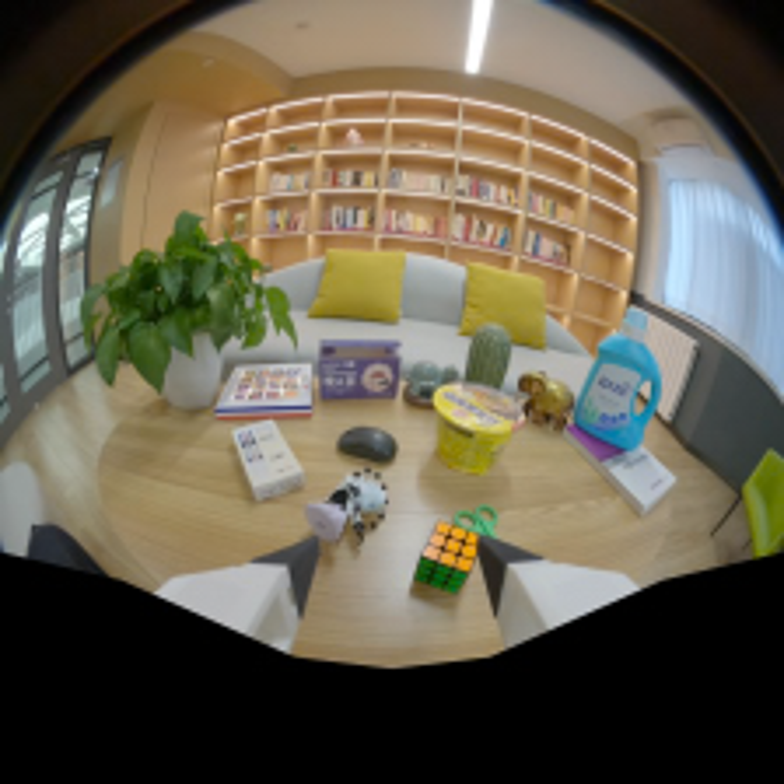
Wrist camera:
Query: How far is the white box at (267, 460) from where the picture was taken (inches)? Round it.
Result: About 16 in.
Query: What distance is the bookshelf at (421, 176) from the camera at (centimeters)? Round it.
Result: About 203 cm.
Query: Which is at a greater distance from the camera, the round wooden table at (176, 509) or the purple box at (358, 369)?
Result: The purple box.
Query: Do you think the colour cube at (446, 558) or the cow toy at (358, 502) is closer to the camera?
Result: The colour cube.
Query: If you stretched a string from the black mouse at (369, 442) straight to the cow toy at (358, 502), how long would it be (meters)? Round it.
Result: About 0.13 m.
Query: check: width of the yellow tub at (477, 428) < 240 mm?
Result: Yes.
